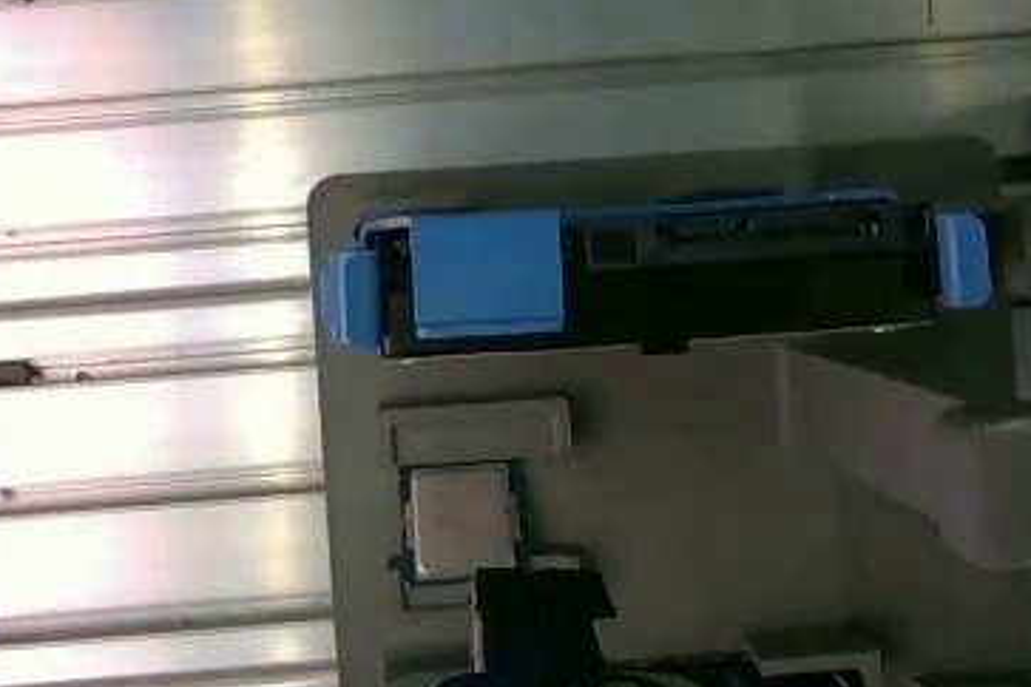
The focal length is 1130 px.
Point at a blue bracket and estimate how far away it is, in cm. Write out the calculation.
Location: (961, 231)
Opposite edges: (960, 215), (968, 308)
Span in the image = sqrt((968 - 960)^2 + (308 - 215)^2) = 93 px
True span ≈ 1.6 cm
Depth = focal length * true span / span in the image = 1130 * 1.6 / 93 = 19.4 cm
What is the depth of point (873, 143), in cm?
35.6
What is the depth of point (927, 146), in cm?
35.6
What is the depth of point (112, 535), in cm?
35.1
